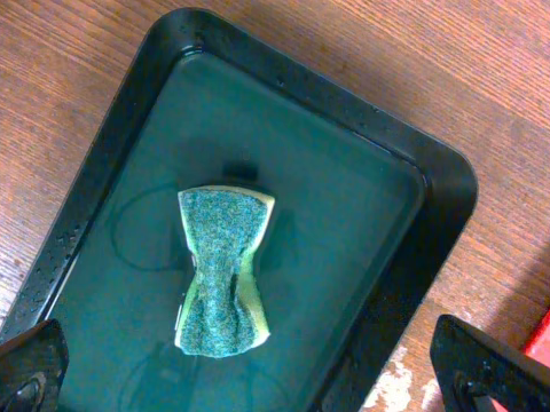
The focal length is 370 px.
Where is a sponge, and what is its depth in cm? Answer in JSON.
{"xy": [226, 211], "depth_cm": 20.0}
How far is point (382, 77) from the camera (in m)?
0.232
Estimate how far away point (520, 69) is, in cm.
23.6
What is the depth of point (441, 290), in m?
0.242
